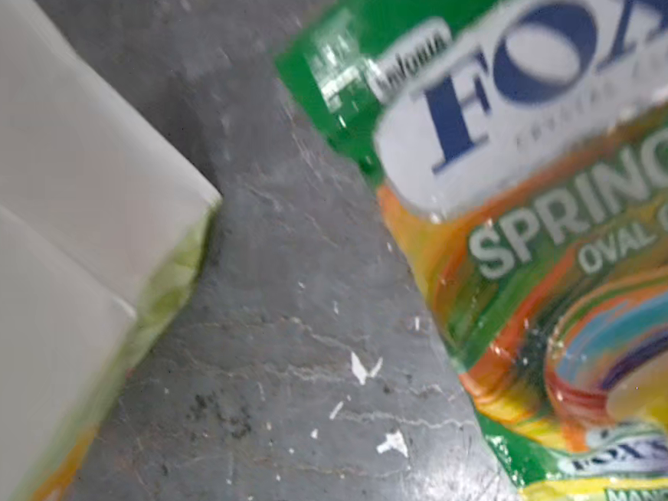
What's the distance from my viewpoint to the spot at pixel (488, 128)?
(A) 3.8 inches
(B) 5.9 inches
(A) 3.8 inches
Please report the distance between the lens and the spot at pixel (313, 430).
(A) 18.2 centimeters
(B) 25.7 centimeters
(A) 18.2 centimeters
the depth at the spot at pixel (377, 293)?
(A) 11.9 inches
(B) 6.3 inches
(B) 6.3 inches
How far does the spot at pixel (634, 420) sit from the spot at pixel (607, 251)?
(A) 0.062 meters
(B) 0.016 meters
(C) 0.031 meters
(C) 0.031 meters
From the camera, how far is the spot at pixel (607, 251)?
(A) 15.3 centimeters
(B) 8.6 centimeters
(B) 8.6 centimeters
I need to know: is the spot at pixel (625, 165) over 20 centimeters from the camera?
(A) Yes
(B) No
(B) No
